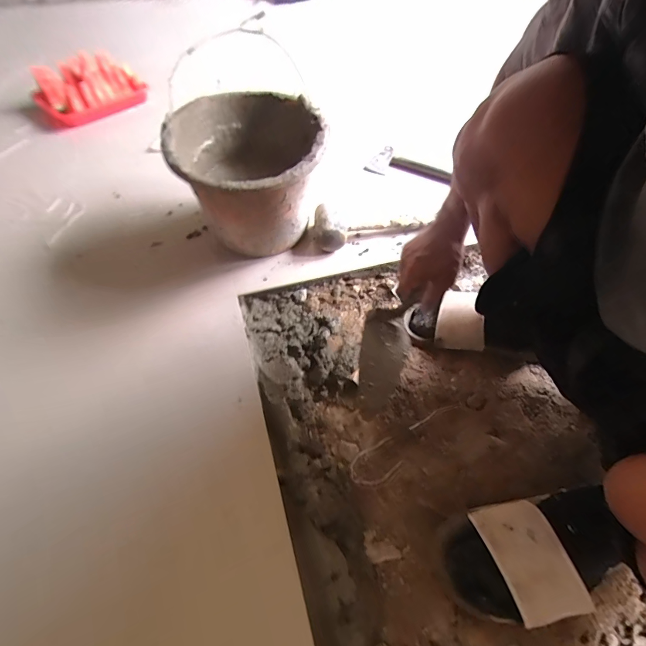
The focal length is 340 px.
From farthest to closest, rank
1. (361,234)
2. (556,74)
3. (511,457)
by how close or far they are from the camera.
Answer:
(361,234)
(511,457)
(556,74)

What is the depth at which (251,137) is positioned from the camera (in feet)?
2.141

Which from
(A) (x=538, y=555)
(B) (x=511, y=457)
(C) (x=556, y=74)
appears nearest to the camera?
(C) (x=556, y=74)

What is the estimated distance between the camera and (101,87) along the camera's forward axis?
0.899m

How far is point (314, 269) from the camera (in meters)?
0.633

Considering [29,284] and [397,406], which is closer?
[397,406]

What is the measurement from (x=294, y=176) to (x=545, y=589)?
570mm

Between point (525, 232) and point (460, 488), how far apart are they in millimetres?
335

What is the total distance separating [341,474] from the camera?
18.21 inches

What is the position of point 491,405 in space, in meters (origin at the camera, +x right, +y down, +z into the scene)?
(0.254, 0.124, 0.517)

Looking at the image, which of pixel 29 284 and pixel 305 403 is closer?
pixel 305 403

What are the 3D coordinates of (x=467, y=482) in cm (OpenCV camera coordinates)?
(19.2, 21.2, 45.7)

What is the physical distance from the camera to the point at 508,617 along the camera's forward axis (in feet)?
1.212

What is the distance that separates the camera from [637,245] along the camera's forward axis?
22.9cm

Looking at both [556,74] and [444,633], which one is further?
[444,633]

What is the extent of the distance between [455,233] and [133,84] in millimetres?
1054

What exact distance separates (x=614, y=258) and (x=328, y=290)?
43.3cm

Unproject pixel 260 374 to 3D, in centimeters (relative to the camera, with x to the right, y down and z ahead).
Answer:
(-9.6, 7.9, 52.9)

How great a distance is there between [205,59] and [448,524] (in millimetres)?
822

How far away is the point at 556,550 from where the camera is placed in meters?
0.362

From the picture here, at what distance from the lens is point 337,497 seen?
1.391 feet

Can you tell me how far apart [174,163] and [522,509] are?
0.644m

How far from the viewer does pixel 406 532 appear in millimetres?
433
